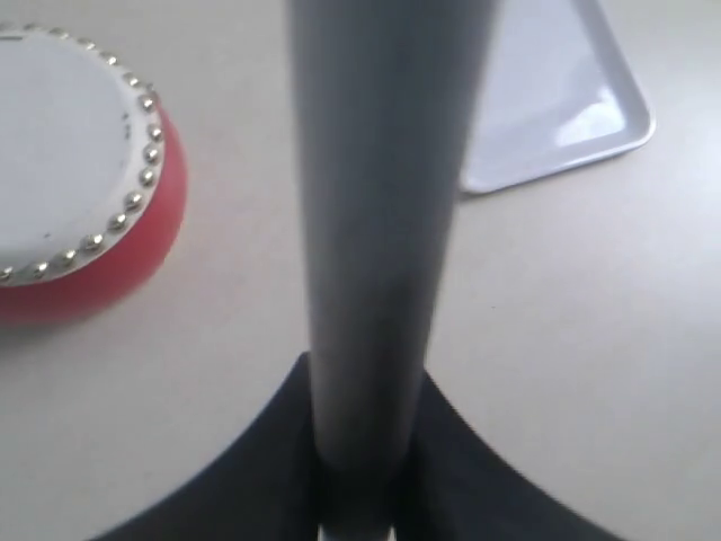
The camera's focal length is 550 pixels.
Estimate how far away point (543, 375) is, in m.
0.380
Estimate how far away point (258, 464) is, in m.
0.074
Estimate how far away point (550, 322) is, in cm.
39.4
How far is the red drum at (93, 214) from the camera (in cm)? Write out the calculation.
Real size ≈ 12.9 cm
Edges: (93, 43), (93, 311)
Size in pixels = 311 - 43 = 268 px
Distance from the camera = focal length · real size / size in pixels = 550 · 12.9 / 268 = 26.5 cm
